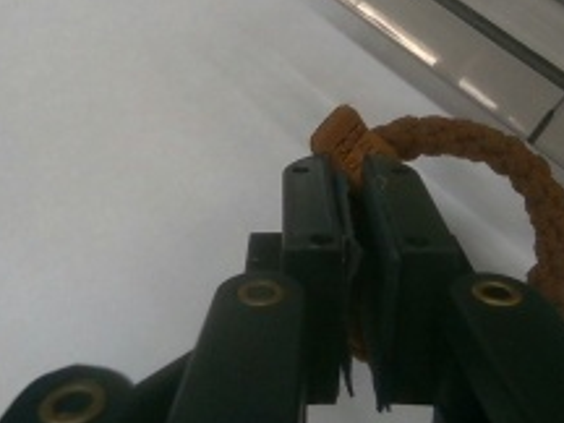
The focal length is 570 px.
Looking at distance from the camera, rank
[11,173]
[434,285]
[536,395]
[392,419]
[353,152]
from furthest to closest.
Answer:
[11,173] > [392,419] > [353,152] > [434,285] > [536,395]

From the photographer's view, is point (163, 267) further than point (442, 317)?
Yes

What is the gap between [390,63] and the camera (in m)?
0.184

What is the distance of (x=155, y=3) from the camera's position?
0.652 feet

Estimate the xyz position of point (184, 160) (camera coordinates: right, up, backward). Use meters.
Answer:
(-0.030, 0.016, -0.177)

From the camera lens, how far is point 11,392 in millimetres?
158

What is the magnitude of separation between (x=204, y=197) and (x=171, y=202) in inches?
0.41

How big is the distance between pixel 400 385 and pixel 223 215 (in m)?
0.100

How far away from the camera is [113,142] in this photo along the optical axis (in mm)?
181

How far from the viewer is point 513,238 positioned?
162 millimetres

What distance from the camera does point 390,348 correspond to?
0.077 m

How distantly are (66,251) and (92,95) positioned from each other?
2.11 inches

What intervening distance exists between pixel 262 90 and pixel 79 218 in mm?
70

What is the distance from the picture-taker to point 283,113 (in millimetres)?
181

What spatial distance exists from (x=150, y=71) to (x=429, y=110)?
9.3 centimetres

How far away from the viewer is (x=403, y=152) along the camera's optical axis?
10.4 centimetres

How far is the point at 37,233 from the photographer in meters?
0.173

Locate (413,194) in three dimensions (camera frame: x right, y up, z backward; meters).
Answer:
(0.020, 0.003, -0.087)

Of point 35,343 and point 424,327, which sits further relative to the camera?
point 35,343

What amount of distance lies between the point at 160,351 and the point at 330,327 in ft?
0.304

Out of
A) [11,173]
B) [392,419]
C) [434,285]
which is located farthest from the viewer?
[11,173]

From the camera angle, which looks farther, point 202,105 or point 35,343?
point 202,105

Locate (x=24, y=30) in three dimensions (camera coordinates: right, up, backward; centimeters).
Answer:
(-9.2, 6.5, -19.9)
